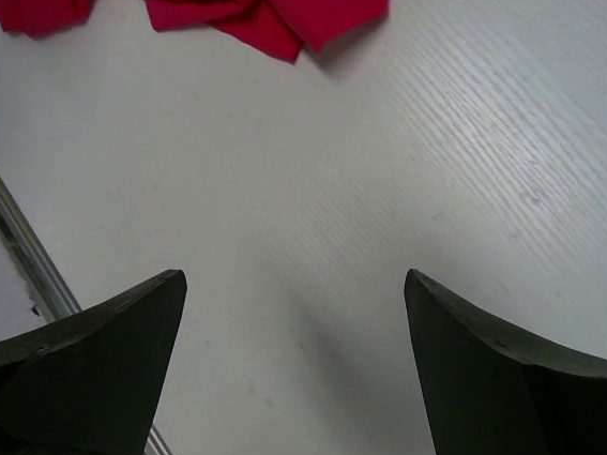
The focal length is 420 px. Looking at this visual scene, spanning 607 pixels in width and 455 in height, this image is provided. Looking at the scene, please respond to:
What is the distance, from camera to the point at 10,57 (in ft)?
1.308

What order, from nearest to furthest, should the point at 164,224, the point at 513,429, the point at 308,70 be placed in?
the point at 513,429, the point at 308,70, the point at 164,224

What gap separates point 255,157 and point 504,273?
184 mm

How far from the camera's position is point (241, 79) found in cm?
30.9

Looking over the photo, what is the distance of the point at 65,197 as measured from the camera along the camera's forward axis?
1.240 ft

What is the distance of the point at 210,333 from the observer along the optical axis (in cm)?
32.6

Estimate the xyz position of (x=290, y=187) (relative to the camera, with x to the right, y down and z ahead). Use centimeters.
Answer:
(-0.9, -2.8, 29.8)

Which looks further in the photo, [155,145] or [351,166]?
[155,145]

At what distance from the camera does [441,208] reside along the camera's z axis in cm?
26.1

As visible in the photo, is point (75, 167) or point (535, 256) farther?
point (75, 167)

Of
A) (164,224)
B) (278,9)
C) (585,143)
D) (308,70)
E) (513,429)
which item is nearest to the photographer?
(513,429)

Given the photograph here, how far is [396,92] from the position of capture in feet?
0.881

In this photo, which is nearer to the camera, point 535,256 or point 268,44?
point 535,256

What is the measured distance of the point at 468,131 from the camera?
25.4 centimetres

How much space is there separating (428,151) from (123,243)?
256mm

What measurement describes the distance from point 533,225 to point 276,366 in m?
0.197

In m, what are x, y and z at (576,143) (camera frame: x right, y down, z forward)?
(0.154, -0.047, 0.233)

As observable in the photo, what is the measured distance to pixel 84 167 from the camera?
0.369 metres

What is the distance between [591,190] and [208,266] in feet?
0.848

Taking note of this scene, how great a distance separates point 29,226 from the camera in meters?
0.397

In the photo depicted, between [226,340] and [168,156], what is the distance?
0.497 ft

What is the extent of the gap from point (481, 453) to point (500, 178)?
198 millimetres

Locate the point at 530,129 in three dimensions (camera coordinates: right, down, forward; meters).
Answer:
(0.132, -0.057, 0.241)
